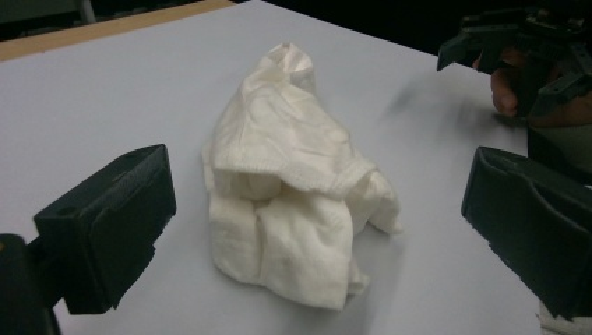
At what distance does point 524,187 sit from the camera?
0.067 metres

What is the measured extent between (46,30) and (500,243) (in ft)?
8.198

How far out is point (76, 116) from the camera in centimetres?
27.2

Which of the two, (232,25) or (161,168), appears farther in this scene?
(232,25)

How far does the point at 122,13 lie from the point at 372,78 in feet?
8.332

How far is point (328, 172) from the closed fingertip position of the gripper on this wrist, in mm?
56

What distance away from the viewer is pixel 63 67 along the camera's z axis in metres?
0.328

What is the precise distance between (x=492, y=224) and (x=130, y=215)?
0.087 metres

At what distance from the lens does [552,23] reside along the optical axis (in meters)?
0.277

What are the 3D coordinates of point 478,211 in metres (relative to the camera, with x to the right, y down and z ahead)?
(0.048, 0.011, 0.079)

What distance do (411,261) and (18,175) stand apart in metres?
0.282

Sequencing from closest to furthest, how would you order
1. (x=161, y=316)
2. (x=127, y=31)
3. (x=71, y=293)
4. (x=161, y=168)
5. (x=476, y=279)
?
1. (x=71, y=293)
2. (x=161, y=168)
3. (x=161, y=316)
4. (x=476, y=279)
5. (x=127, y=31)

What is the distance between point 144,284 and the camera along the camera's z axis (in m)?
0.169

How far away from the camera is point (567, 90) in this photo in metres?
0.234

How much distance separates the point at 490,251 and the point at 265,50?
1.182 ft

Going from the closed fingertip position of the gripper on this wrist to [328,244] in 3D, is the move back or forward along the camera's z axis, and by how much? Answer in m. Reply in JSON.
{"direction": "forward", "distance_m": 0.043}

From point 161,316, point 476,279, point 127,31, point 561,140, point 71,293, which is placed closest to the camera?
point 71,293

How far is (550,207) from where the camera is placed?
0.062m

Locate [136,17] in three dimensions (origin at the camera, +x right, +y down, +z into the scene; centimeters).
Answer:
(-26.9, -25.3, 50.6)

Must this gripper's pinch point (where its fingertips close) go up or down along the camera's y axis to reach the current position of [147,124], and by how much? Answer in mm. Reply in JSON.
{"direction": "up", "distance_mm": 42}

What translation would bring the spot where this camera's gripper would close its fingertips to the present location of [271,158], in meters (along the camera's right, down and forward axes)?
(-0.023, -0.007, 0.054)

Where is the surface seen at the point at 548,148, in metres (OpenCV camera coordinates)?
(0.274, -0.021, 0.327)

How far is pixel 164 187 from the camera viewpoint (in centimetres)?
8.2

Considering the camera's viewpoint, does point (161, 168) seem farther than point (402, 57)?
No

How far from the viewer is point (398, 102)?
374 mm

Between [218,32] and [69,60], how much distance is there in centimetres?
19.9

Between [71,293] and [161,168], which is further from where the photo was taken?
[161,168]
